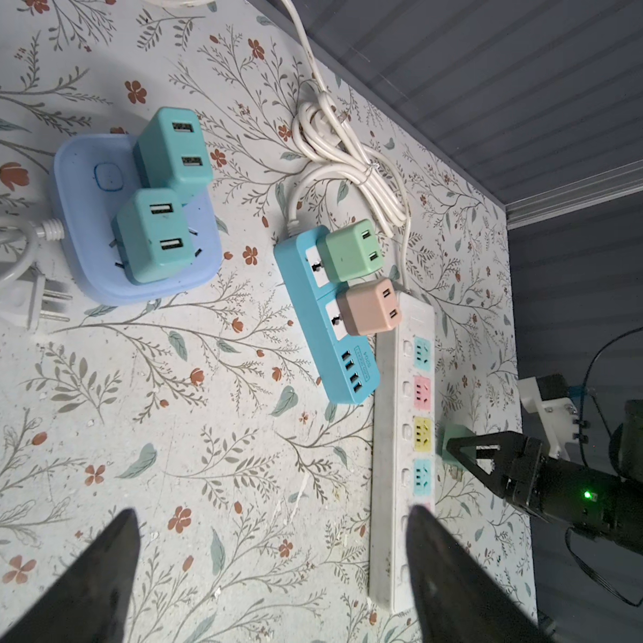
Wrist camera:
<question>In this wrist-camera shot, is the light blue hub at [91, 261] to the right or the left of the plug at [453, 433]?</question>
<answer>left</answer>
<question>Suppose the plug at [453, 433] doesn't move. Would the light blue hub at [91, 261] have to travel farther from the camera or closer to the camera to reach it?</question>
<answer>farther</answer>
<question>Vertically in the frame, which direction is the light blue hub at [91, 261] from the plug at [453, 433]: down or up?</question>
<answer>up</answer>
